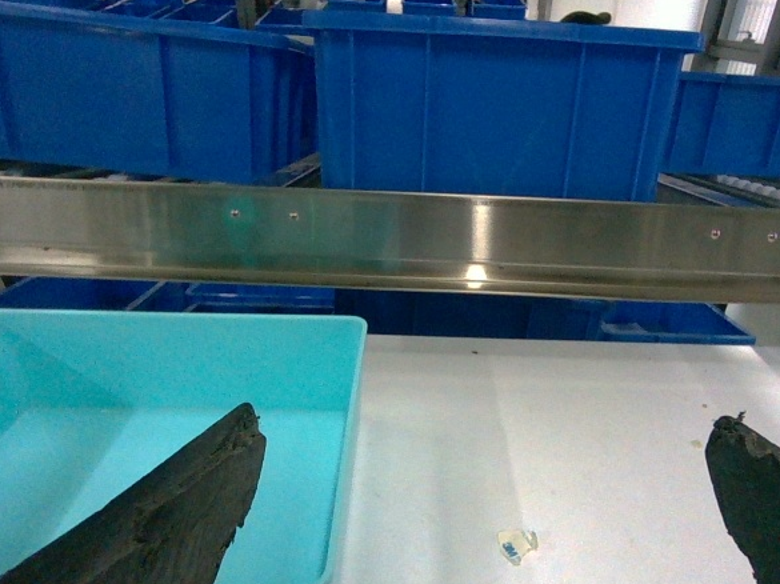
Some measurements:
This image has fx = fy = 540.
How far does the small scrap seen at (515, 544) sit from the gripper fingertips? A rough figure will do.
About 32 centimetres.
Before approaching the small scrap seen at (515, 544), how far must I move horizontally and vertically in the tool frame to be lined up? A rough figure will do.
Right 4 centimetres, then down 27 centimetres.
